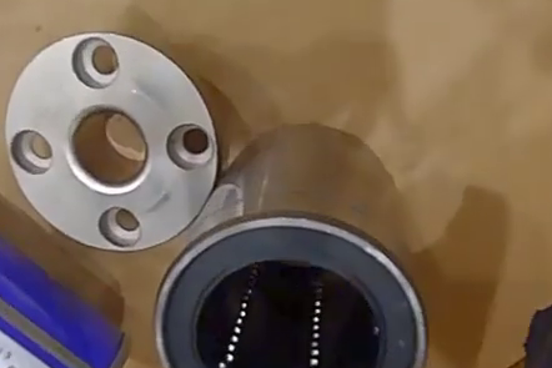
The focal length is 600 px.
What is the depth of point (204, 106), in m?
0.142
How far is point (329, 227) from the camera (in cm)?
10.1
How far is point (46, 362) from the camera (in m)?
0.150
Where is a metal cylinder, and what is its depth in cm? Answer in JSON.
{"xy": [289, 321], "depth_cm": 12.0}
